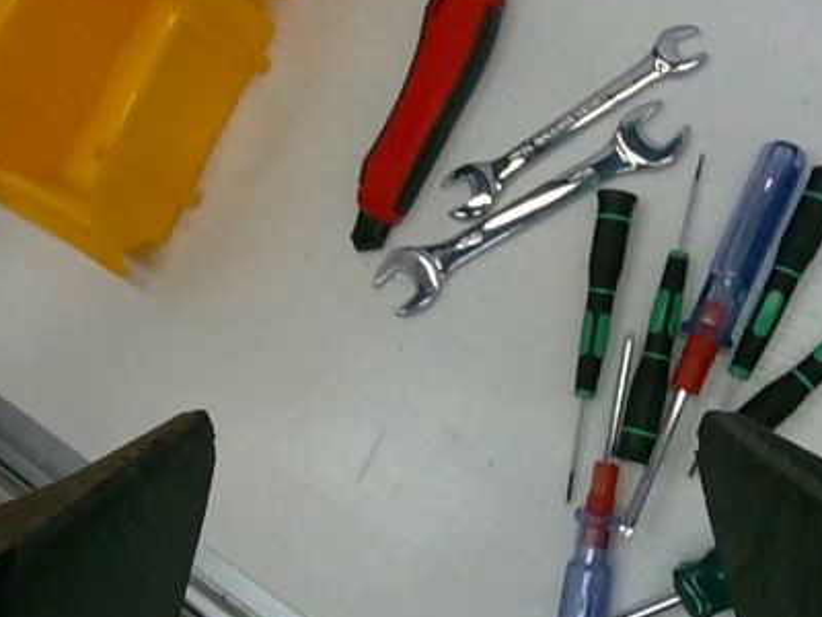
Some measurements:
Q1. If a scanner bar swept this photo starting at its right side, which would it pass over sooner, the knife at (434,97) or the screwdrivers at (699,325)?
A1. the screwdrivers

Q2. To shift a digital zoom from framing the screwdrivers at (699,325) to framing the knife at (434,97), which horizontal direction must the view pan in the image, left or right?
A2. left

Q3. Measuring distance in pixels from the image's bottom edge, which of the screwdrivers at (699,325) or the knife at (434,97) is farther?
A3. the knife

